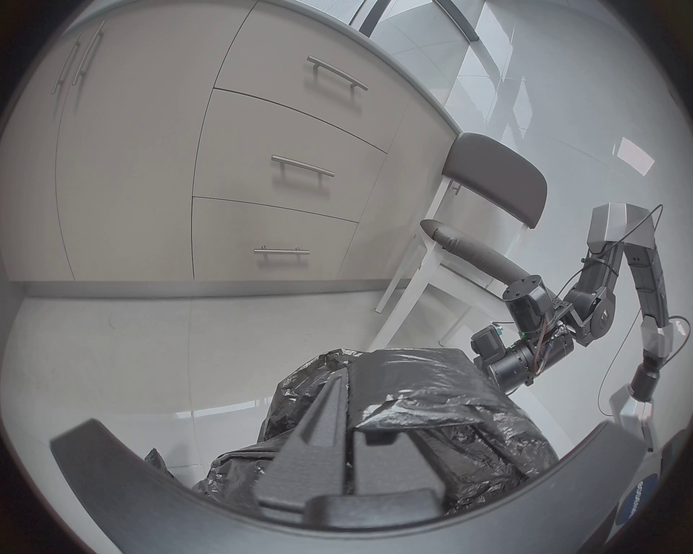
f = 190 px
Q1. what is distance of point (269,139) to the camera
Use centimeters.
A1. It's about 31.7cm away.

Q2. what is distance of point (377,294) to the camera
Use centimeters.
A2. It's about 93.1cm away.

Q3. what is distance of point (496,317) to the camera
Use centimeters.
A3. It's about 29.6cm away.

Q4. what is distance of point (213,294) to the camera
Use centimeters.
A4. It's about 52.2cm away.

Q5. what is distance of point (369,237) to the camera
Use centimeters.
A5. It's about 63.6cm away.

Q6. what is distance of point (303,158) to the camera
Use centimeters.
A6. It's about 37.7cm away.

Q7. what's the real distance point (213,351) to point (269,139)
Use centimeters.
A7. Somewhere around 51.0cm.

